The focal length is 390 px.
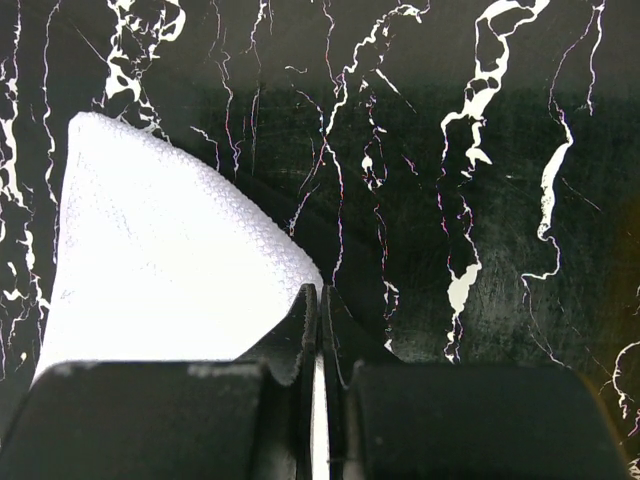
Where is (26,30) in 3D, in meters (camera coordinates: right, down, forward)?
(-0.205, -0.147, 0.267)

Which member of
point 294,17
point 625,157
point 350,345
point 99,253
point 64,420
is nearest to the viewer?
point 64,420

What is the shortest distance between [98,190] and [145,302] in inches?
3.15

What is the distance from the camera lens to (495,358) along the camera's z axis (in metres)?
0.208

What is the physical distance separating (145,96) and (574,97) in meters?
0.244

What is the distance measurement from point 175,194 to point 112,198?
5.2 centimetres

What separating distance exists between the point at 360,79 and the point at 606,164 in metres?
0.130

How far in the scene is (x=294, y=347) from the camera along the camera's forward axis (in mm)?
88

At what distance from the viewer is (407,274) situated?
0.216m

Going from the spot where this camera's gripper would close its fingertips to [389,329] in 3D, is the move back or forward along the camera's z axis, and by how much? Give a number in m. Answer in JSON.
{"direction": "forward", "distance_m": 0.073}

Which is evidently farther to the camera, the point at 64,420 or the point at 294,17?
the point at 294,17

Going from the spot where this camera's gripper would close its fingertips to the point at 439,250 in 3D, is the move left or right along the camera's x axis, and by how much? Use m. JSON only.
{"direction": "right", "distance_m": 0.064}

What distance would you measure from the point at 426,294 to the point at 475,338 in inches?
1.37

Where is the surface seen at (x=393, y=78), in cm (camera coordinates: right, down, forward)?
(3.7, -8.8, 20.8)

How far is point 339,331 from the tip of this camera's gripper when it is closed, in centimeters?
5.2

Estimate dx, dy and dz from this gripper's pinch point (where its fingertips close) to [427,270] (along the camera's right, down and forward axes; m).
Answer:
(0.058, -0.005, 0.064)

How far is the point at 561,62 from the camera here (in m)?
0.187

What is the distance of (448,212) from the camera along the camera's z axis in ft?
0.681

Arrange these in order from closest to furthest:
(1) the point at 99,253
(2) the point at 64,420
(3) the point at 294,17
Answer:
(2) the point at 64,420, (3) the point at 294,17, (1) the point at 99,253

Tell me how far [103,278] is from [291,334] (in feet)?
0.726

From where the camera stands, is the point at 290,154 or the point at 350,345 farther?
the point at 290,154

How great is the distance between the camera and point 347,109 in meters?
0.216

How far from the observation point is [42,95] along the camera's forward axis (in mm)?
269

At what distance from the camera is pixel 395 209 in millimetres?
214

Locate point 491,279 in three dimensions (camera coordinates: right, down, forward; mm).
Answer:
(88, 19, 205)

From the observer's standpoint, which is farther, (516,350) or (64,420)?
(516,350)

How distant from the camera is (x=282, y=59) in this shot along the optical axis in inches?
8.77
